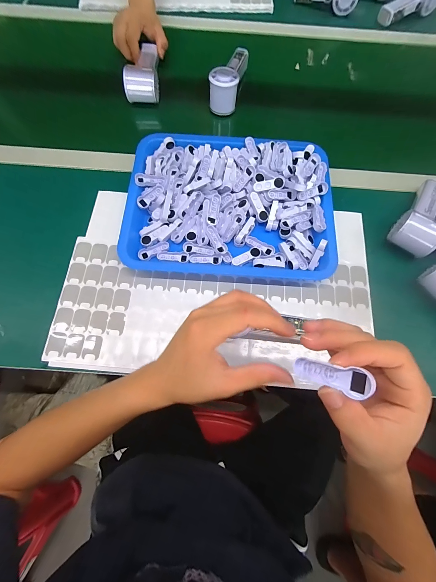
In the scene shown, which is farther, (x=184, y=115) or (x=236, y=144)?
(x=184, y=115)

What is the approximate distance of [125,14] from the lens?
0.519 metres

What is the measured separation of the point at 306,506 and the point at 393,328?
35.6cm

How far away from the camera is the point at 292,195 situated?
413 millimetres

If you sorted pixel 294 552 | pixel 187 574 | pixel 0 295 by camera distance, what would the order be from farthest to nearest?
pixel 0 295 > pixel 294 552 > pixel 187 574

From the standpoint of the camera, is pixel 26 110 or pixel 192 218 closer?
pixel 192 218

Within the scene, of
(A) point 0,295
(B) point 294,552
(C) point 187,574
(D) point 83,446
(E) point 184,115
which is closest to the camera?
(D) point 83,446

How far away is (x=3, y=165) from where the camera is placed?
454 mm

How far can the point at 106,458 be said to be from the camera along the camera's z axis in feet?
1.595

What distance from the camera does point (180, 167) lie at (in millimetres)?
422

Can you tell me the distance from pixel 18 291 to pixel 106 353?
320 millimetres

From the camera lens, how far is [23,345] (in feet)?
1.809

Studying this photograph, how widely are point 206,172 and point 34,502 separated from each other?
1.011 meters

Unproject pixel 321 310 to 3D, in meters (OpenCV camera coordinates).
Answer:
(0.158, 0.030, 0.380)

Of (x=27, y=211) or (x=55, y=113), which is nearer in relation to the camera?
(x=27, y=211)

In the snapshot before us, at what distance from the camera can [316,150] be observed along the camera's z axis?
43.2 cm

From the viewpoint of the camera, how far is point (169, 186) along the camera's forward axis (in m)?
0.413

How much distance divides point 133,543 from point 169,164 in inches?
21.74

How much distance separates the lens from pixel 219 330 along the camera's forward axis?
0.623 ft

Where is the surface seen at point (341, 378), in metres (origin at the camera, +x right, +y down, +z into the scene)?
(0.082, 0.058, 0.165)

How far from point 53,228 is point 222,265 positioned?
1.403 ft

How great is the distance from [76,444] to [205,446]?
331mm

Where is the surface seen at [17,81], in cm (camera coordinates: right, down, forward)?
(-71.4, -74.5, 88.1)
